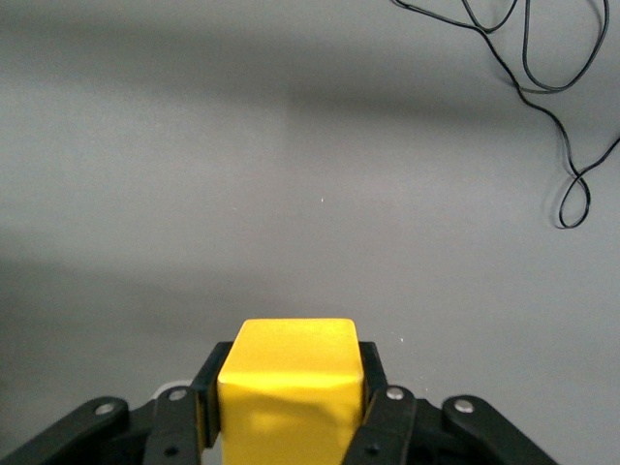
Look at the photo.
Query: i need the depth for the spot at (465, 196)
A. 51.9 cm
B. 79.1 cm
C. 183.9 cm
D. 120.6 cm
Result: A.
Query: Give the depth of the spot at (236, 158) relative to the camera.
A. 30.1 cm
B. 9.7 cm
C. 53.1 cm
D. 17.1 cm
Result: C.
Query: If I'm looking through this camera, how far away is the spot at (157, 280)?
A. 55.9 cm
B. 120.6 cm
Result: A.
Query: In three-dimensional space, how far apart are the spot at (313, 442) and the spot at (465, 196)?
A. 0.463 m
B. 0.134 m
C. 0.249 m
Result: A.
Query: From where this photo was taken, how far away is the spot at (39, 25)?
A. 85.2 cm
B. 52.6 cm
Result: B.
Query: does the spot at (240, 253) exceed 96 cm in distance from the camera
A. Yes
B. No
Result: B.
